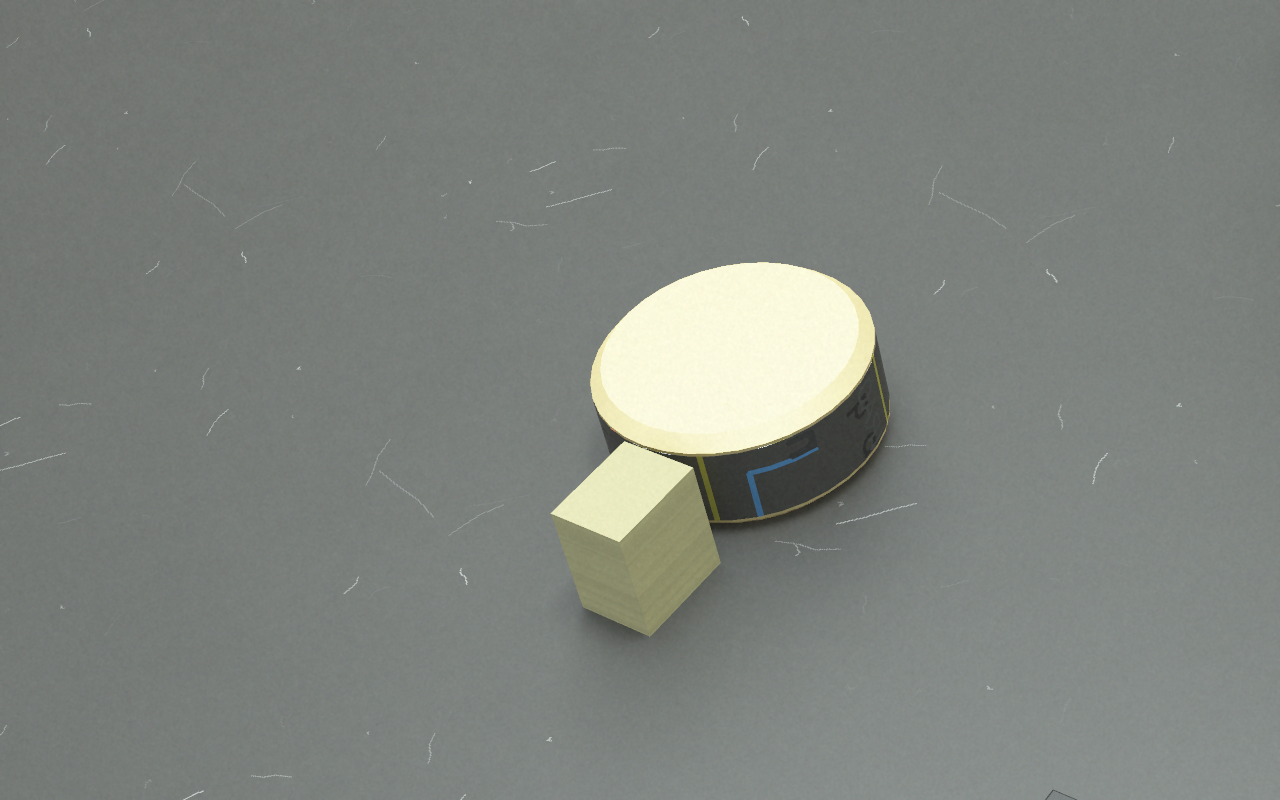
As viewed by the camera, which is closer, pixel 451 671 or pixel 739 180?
pixel 451 671

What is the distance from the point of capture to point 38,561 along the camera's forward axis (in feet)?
2.599

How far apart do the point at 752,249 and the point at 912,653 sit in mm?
196

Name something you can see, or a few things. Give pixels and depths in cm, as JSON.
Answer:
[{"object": "can", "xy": [748, 385], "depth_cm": 72.2}]

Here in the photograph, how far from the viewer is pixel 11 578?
0.789 meters

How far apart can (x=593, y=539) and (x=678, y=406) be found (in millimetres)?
54

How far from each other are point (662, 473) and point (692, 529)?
0.019m

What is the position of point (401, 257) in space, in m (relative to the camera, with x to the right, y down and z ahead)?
(-0.082, -0.049, 0.873)

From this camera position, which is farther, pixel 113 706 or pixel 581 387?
pixel 581 387

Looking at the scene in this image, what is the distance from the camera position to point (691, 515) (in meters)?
0.703

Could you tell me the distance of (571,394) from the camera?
0.794 metres

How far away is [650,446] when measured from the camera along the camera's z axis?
0.718 m

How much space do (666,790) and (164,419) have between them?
257 millimetres

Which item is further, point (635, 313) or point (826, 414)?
point (635, 313)

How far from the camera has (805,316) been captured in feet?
2.428

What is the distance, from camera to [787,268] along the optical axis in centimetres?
75.9

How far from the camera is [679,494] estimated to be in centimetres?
69.6

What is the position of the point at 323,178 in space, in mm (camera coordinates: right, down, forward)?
(-115, -81, 923)
